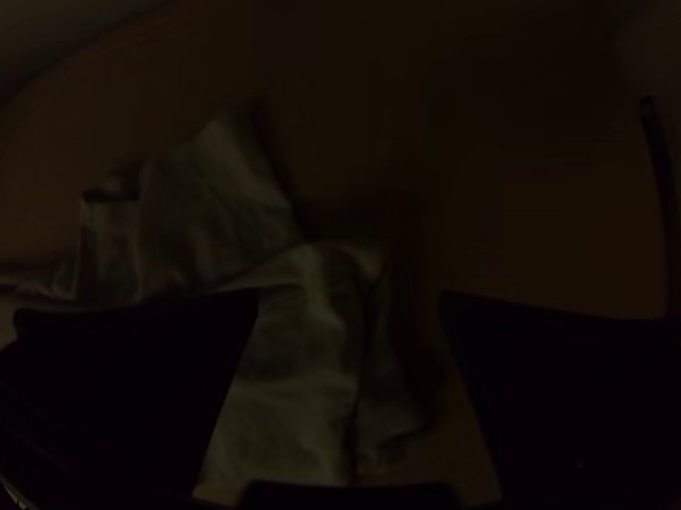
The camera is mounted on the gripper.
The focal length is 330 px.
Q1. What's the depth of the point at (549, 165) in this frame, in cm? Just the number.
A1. 19.3

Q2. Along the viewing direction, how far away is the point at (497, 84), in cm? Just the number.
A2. 19.2

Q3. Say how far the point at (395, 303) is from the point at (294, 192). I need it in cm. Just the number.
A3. 9.4

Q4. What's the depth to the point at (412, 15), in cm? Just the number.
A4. 19.2

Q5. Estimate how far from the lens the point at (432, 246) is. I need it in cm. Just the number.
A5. 19.8

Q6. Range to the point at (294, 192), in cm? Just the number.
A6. 19.9

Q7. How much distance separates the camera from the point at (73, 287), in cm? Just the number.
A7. 18.7

